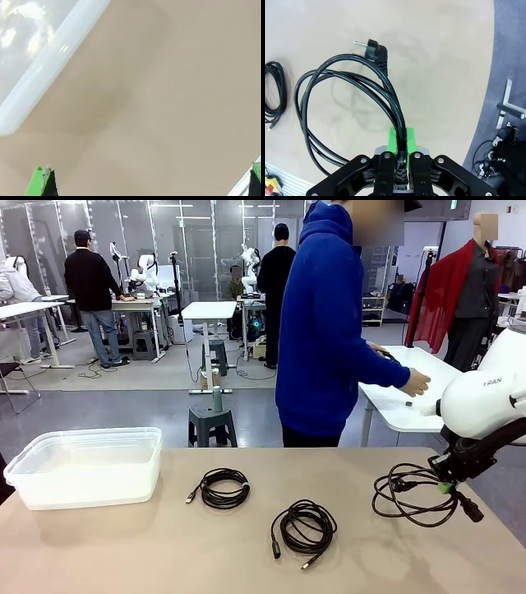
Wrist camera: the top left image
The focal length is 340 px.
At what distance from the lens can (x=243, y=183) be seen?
0.608 metres

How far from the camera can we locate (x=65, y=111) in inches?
20.59

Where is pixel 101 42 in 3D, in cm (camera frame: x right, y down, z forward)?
(-4.7, -8.6, 53.2)

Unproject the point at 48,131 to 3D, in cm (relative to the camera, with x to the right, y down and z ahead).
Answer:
(-12.7, 5.2, 52.2)

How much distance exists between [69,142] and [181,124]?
0.558 feet

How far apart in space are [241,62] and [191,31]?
0.090 meters

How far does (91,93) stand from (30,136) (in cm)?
11.9

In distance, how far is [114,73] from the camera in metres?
0.521

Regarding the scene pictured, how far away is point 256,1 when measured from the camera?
20.02 inches

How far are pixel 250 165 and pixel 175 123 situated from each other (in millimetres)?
126

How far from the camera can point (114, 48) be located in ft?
1.732

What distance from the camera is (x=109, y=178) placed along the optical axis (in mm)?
498

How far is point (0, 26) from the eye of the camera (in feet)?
1.808

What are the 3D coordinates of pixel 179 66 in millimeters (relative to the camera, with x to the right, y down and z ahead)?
(72, -47, 510)

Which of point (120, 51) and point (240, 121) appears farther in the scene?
point (120, 51)

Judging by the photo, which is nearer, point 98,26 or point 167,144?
point 167,144

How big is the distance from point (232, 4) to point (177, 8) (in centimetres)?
8.8

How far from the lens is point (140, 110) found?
50.7cm

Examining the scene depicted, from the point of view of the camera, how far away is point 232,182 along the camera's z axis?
1.552ft

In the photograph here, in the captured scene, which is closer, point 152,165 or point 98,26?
point 152,165

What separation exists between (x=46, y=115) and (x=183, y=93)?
214 mm
